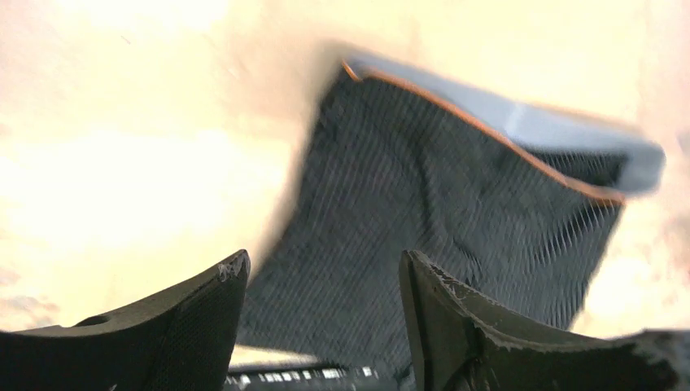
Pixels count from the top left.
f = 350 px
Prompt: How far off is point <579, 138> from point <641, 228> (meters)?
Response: 0.156 m

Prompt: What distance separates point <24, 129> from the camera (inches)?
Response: 7.0 in

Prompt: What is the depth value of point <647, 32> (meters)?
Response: 0.262 m

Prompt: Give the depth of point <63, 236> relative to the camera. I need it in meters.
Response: 0.204 m

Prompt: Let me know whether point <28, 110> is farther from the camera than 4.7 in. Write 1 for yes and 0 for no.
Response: 1

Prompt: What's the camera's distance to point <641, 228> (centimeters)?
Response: 35.9 cm

